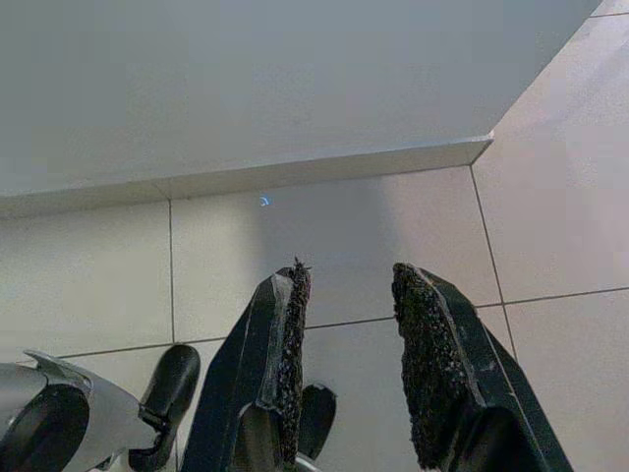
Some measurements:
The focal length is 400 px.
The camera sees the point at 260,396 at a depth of 0.067 m.
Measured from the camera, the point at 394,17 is 0.407 m away.
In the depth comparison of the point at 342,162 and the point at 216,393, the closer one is the point at 216,393.
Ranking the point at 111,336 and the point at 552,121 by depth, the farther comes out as the point at 552,121.
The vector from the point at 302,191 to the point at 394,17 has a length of 0.393 m.
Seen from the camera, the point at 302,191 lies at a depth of 0.756 m.
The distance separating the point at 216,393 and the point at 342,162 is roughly 0.649 m.
